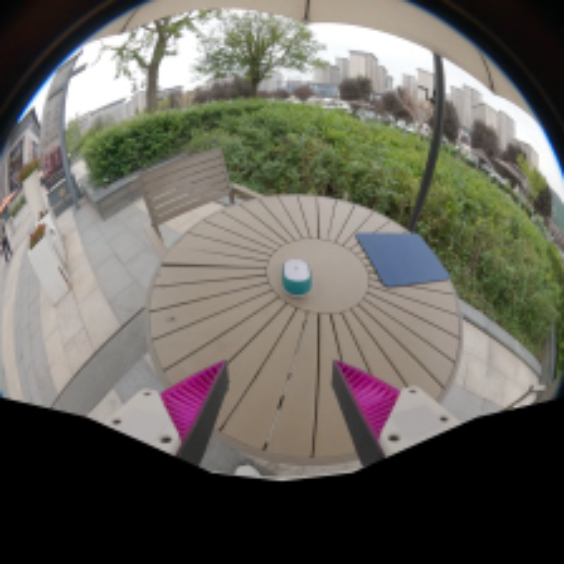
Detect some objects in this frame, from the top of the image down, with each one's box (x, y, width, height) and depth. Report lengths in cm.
wooden bench: [138, 149, 121, 108]; 94.1 cm
dark blue placemat: [355, 234, 96, 53]; 53.0 cm
teal and white cup: [282, 259, 30, 38]; 43.8 cm

